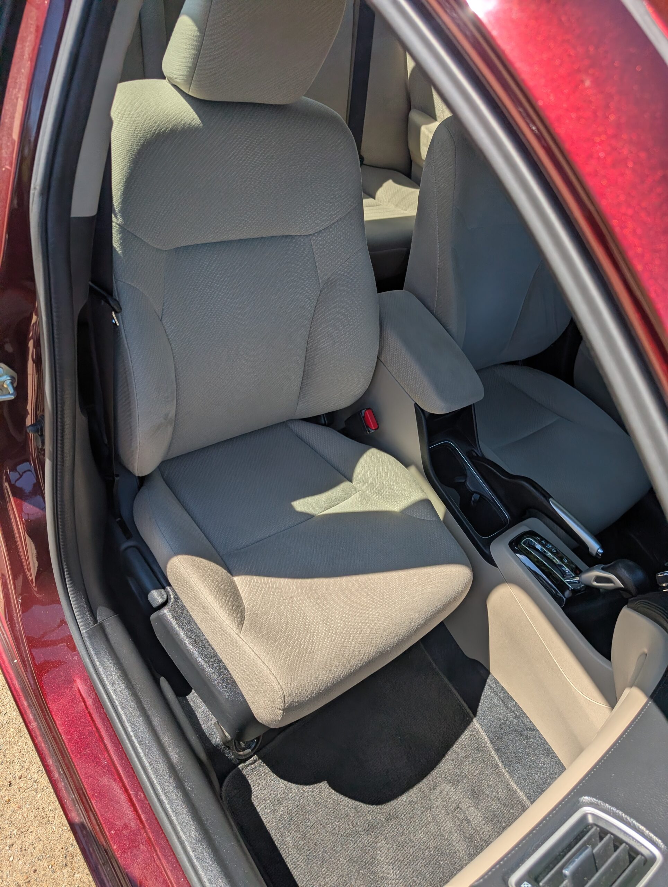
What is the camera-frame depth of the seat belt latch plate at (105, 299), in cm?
82.3
